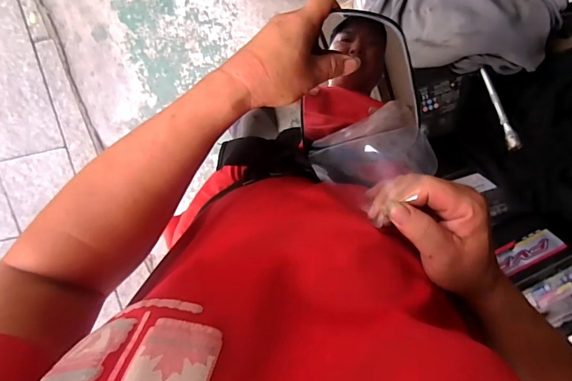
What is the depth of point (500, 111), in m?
0.735
